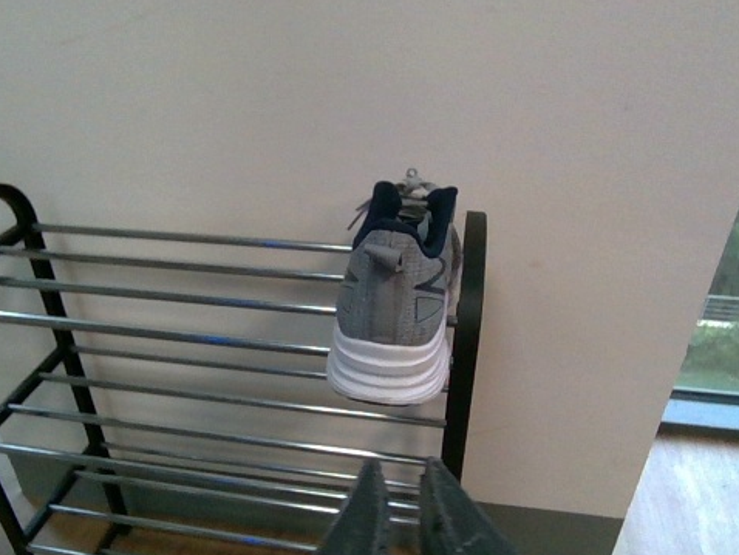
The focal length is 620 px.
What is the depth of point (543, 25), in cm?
48.3
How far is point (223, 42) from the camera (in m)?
0.53
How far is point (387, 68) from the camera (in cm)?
51.6
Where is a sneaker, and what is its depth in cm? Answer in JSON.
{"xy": [388, 357], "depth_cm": 37.1}
